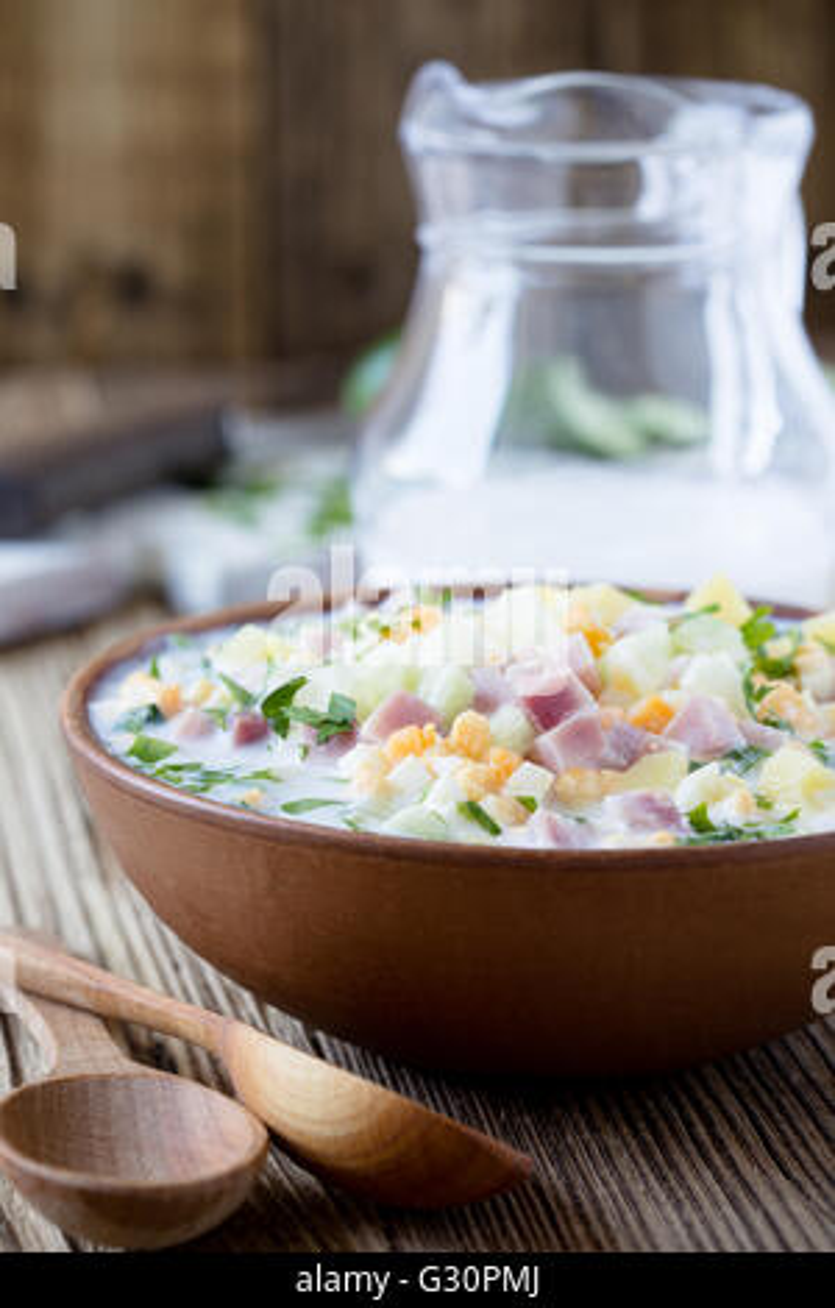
> Where along the depth axis is the diced ham cube at (x=552, y=697), counting from the camera?
A: 0.33 m B: 0.57 m
B: 0.57 m
